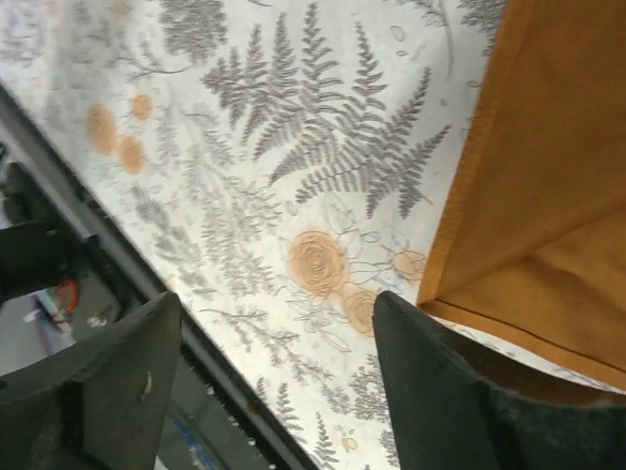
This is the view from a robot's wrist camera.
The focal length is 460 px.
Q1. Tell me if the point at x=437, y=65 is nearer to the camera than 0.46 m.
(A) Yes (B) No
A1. A

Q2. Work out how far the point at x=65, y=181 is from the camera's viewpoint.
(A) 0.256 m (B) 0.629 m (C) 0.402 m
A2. C

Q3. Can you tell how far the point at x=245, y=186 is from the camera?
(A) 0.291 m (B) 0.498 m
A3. A

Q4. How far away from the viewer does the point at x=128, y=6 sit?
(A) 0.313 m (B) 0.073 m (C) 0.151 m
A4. A

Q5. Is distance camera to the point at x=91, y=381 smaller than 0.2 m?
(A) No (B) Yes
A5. B

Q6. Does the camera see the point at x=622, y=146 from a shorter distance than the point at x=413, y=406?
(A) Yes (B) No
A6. B

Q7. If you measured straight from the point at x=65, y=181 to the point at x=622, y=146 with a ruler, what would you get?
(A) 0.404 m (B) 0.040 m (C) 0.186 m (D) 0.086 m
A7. A

